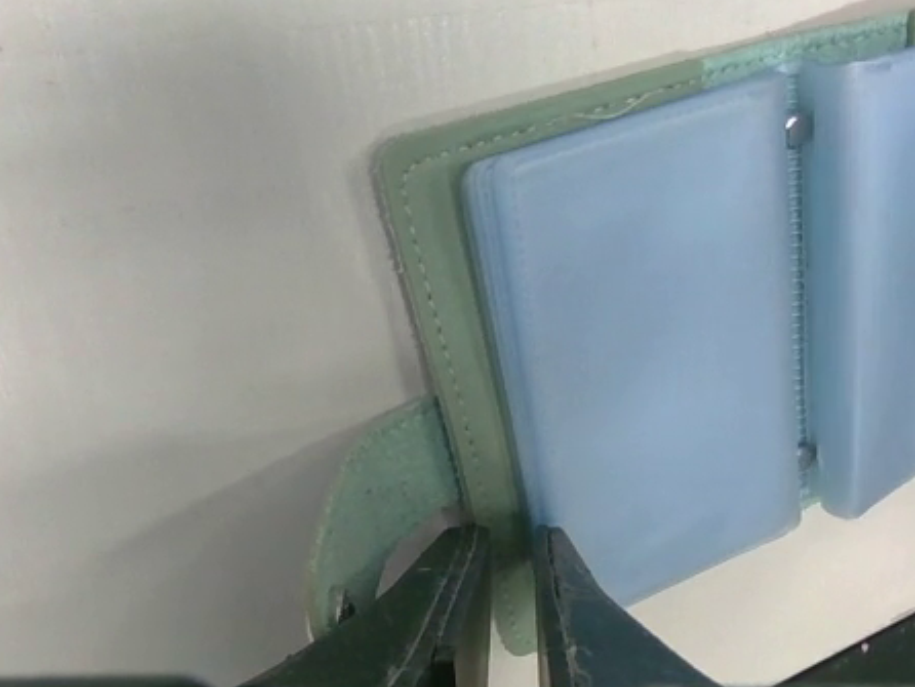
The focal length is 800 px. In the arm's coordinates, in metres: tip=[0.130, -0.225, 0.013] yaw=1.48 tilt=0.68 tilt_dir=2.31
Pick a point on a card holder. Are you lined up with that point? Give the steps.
Card holder: pixel (741, 314)
Going straight down, the gripper lands at: (509, 526)
Gap right in the picture ≈ 0.044 m
Gap up in the picture ≈ 0.037 m
Picture right, in the arm's axes = (cos(yaw), sin(yaw)) = (cos(1.48), sin(1.48)) = (0.091, 0.996)
Picture up, in the arm's axes = (-sin(yaw), cos(yaw)) = (-0.996, 0.091)
Move = gap right × picture right + gap up × picture up = 0.044 × (0.091, 0.996) + 0.037 × (-0.996, 0.091) = (-0.033, 0.047) m
Goal = tip + move = (0.130, -0.225) + (-0.033, 0.047) = (0.097, -0.178) m
Distance to move = √((-0.033)² + 0.047²) = 0.057 m
Lined up (within 0.02 m)? 0.057 ≥ 0.02, so no
